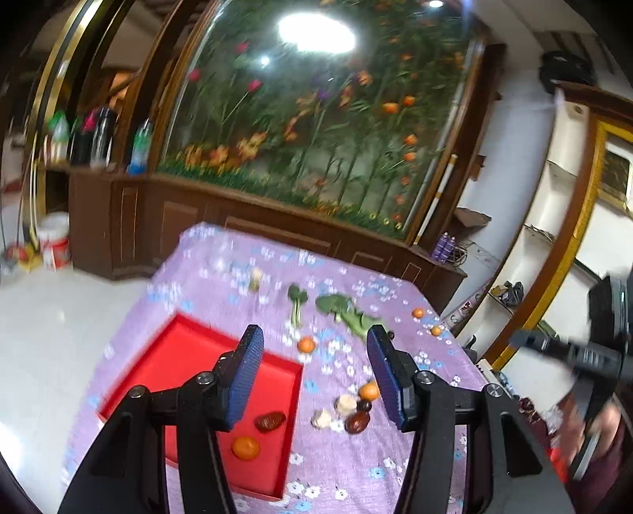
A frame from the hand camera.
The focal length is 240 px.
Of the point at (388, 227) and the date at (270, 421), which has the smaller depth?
the date at (270, 421)

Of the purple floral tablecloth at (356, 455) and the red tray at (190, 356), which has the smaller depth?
the purple floral tablecloth

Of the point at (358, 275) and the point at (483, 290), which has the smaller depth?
the point at (358, 275)

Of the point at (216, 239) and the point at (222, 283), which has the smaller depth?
the point at (222, 283)

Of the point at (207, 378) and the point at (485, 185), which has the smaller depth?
the point at (207, 378)

